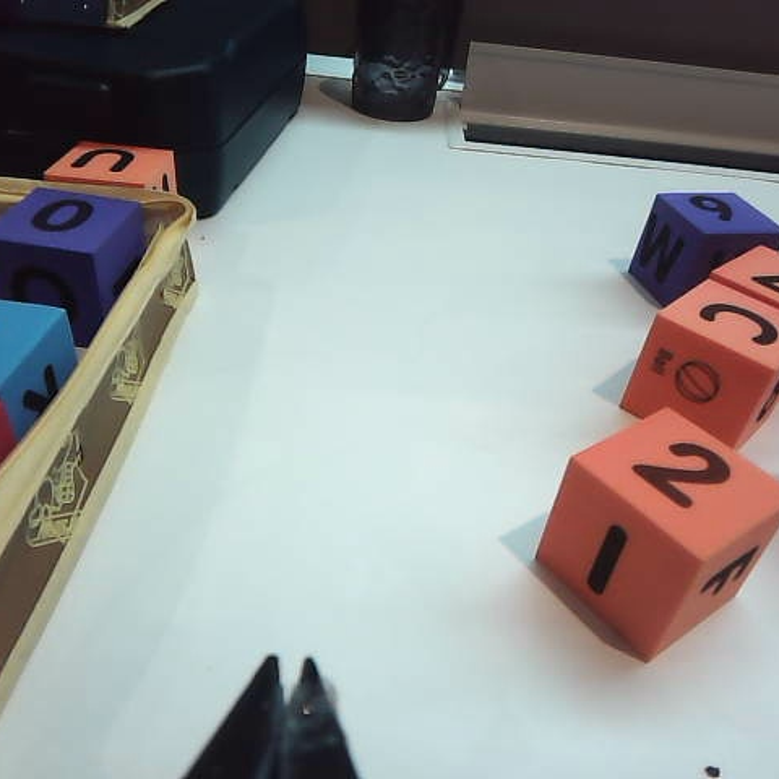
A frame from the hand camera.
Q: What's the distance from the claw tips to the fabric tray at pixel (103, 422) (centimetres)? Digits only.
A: 19.7
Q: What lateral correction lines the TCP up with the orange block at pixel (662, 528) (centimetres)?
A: right: 9.6
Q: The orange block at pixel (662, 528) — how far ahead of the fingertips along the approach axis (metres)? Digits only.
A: 0.104
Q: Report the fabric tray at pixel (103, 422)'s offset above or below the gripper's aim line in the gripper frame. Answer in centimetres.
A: down: 6.2
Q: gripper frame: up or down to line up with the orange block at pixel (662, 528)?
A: down
